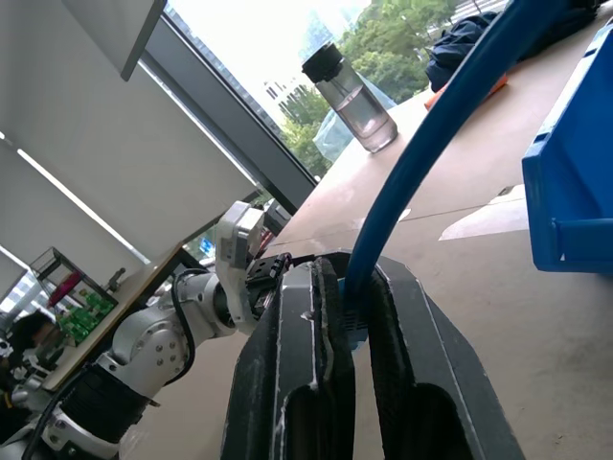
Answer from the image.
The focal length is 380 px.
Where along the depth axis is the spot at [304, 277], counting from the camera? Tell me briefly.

The spot at [304, 277] is at a depth of 8.2 centimetres.

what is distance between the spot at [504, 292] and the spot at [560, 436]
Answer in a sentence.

The direct distance between the spot at [504, 292] and the spot at [560, 436] works out to 9.8 centimetres.

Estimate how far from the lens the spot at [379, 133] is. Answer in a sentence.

Looking through the camera, the spot at [379, 133] is about 69.8 centimetres away.

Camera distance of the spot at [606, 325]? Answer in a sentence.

Along the camera's viewing axis, the spot at [606, 325] is 19.2 centimetres out.

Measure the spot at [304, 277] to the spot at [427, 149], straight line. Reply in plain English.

Straight-line distance, the spot at [304, 277] to the spot at [427, 149]: 3.6 centimetres.

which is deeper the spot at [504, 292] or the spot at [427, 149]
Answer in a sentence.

Of the two, the spot at [504, 292] and the spot at [427, 149], the farther is the spot at [504, 292].

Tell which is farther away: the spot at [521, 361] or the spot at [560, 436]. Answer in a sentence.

In this photo, of the spot at [521, 361] and the spot at [560, 436], the more distant one is the spot at [521, 361].

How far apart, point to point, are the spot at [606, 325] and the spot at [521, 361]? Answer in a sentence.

The direct distance between the spot at [606, 325] and the spot at [521, 361] works out to 4.5 centimetres.

